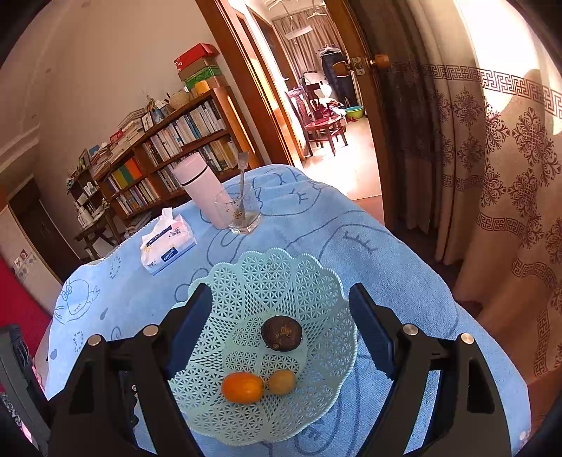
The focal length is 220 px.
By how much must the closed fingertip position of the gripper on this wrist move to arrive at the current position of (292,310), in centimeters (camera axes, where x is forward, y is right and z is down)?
(11.2, 1.6, 5.7)

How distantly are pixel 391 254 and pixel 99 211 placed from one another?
270.3 cm

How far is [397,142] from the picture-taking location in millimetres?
812

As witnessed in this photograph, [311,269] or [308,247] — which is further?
[308,247]

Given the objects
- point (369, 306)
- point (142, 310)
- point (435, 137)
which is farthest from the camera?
point (435, 137)

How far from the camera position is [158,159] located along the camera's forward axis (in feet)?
4.623

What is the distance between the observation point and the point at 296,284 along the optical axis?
243mm

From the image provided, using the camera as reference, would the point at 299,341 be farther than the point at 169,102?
No

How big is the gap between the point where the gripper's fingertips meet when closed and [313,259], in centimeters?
9.8

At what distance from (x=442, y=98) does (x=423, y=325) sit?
701mm

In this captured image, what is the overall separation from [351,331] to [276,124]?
55.40 inches

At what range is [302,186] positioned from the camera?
1.431 ft

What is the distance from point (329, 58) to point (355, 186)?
10.963 feet

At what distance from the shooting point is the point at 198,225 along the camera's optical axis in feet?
1.608

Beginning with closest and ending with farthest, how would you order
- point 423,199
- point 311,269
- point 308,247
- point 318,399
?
point 318,399, point 311,269, point 308,247, point 423,199

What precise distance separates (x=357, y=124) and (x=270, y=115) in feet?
9.076

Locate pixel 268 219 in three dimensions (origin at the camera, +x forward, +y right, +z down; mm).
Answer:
(401, -18, -19)

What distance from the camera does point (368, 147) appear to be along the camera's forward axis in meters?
2.431

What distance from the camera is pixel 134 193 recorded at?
1675mm

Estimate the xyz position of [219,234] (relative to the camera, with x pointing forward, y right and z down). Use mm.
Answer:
(432, -122, 8)

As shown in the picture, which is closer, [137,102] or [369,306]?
[369,306]

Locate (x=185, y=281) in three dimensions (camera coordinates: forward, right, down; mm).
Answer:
(352, -166, 90)

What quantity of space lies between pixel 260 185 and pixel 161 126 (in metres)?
1.196

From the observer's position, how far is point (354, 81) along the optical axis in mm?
3383

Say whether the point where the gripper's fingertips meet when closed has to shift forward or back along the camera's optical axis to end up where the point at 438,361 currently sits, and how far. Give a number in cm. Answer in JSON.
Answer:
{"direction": "back", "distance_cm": 7.6}

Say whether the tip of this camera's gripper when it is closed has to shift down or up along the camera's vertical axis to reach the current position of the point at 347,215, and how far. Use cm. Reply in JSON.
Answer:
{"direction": "up", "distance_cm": 5.8}

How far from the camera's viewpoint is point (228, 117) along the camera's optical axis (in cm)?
109.3
